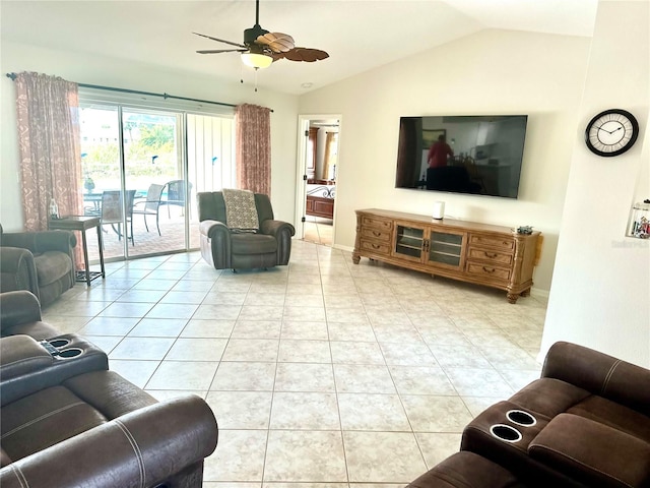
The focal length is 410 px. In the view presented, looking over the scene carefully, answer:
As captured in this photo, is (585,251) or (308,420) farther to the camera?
(585,251)

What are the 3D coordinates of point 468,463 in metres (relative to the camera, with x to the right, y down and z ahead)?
(0.47, 0.71, 1.34)

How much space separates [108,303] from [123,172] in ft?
6.58

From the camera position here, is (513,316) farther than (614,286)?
Yes

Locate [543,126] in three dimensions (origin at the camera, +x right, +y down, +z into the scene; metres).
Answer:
(2.36, -1.27, 4.45)

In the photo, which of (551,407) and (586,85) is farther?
(586,85)

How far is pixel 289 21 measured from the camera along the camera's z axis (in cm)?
410

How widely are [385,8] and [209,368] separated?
360 centimetres

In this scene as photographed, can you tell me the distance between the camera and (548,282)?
4.60 metres

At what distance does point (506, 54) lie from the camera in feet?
15.1

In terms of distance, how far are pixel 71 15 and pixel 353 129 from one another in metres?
3.66

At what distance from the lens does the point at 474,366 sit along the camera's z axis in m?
2.95

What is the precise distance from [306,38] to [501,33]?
218 cm

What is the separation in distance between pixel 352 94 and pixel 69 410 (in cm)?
555

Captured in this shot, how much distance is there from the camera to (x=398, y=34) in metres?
4.63

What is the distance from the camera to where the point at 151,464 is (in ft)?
3.55

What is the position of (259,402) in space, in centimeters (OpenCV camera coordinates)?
(-38, 92, 240)

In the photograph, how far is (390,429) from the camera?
2.21m

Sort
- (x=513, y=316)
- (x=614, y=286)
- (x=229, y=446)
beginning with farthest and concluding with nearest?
(x=513, y=316)
(x=614, y=286)
(x=229, y=446)

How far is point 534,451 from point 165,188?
546 cm

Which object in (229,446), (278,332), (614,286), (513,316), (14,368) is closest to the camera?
(14,368)

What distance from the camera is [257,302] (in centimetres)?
404

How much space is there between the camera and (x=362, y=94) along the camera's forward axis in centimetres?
596
